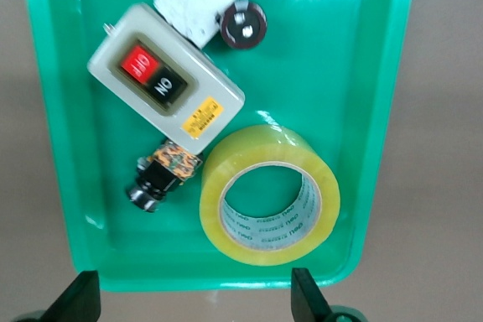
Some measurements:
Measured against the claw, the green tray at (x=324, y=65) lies right.
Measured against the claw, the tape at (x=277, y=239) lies right.
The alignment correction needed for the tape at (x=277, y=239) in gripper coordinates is 2.4 inches right and 0.9 inches down.
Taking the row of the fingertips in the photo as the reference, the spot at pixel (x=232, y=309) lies below it.
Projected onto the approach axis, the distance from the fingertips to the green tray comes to 4.3 inches.
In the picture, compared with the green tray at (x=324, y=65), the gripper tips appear lower.
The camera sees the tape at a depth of 11.0 inches.
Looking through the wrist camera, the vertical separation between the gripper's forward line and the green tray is 4.9 inches up.
